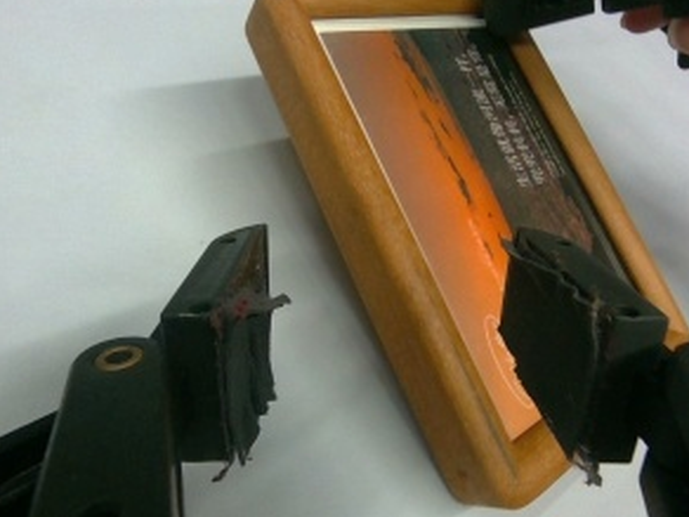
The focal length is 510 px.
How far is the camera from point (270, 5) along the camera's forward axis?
157 mm

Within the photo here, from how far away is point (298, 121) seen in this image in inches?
6.18

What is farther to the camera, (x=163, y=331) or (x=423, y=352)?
(x=423, y=352)

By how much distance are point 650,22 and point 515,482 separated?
0.166 metres

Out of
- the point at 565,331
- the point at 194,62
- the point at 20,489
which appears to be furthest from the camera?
the point at 194,62

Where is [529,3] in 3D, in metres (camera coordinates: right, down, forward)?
(0.070, -0.096, 0.190)

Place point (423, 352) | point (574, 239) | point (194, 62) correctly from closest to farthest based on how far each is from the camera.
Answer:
point (423, 352) < point (574, 239) < point (194, 62)

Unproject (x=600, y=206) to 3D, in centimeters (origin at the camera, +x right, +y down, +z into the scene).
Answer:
(10.0, -2.0, 19.9)

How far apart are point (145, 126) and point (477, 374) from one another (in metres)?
0.145

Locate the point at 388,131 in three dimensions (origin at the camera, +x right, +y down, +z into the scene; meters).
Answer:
(0.014, -0.041, 0.164)

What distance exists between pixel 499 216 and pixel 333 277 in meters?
0.060

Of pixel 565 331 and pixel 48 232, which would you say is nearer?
pixel 565 331

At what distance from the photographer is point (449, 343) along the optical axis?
0.466ft

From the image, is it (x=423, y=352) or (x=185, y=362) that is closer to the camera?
(x=185, y=362)

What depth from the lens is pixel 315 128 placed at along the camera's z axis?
15.3cm

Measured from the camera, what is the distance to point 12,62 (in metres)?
0.185

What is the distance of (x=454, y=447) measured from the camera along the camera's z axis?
142 millimetres

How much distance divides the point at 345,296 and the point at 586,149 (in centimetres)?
11.6

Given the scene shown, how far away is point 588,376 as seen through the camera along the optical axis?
0.077 m

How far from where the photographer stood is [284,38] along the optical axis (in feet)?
0.510

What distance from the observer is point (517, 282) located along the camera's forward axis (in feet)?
0.315

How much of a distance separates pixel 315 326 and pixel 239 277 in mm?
84

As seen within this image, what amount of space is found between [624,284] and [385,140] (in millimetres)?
96
